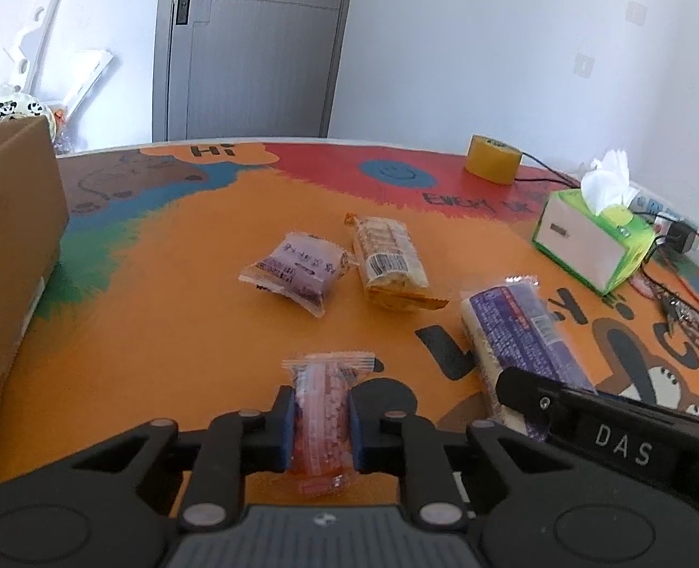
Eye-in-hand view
From where this photo was taken, how far away is the orange biscuit pack @ (389, 262), in metres? Answer "null" if you can't see it.
Answer:
Approx. 0.238 m.
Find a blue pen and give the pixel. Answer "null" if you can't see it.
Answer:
null
Please tell me whether the point at (321, 16) or the green tissue box is farther from the camera. Answer "null" if you can't see it.
Answer:
The point at (321, 16).
Which of the small purple packet @ (297, 270) and the point at (474, 25) is at the front, depth-wise? Answer "null" if you can't see it.
Answer:
The small purple packet @ (297, 270).
